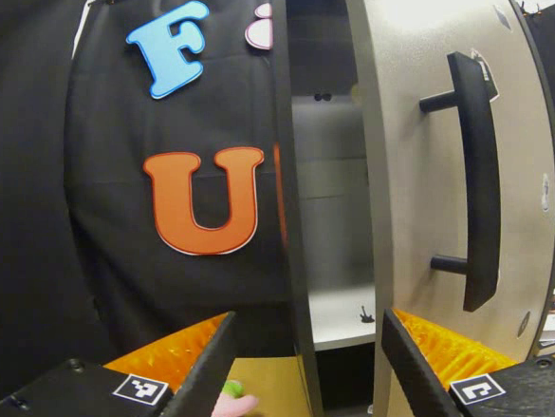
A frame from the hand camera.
depth of pixel <103, 355>
I need it in m. No need to be exact. Answer in JSON. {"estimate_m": 0.70}
distance camera pixel <393, 267>
I need it in m. No need to be exact. Answer in JSON. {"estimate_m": 0.16}
the cabinet door near <435, 152> vs pixel <212, 342>, which is further away
Answer in JSON. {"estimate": "cabinet door near <435, 152>"}
Work out whether pixel <389, 267> or pixel <224, 28> is the more distant one. Answer in JSON. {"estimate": "pixel <224, 28>"}
depth from camera for pixel <226, 45>
I need it in m. No need to be exact. Answer in JSON. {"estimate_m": 0.70}
Checking: how far is pixel <446, 73> from my camera right now (m)? No need to be exact. Answer in JSON. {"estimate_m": 0.17}
